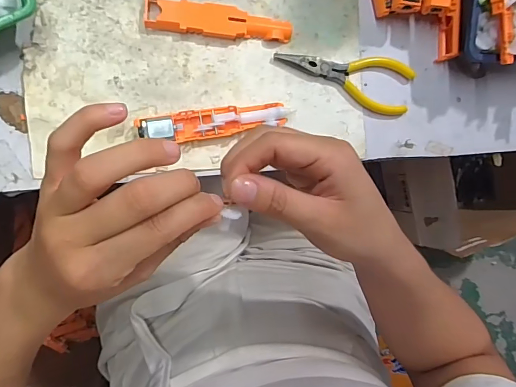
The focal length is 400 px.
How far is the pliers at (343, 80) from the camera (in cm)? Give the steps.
Opposite edges: (273, 56), (406, 110)
True size across the line of sight ≈ 12.7 cm
Apparent size = sqrt((406 - 273)^2 + (110 - 56)^2) = 144 px
Depth = focal length * true size / apparent size = 400 * 12.7 / 144 = 35.3 cm
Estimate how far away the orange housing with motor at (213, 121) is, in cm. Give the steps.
Opposite edges: (138, 133), (291, 110)
True size across the line of sight ≈ 12.6 cm
Apparent size = sqrt((291 - 138)^2 + (133 - 110)^2) = 155 px
Depth = focal length * true size / apparent size = 400 * 12.6 / 155 = 32.5 cm
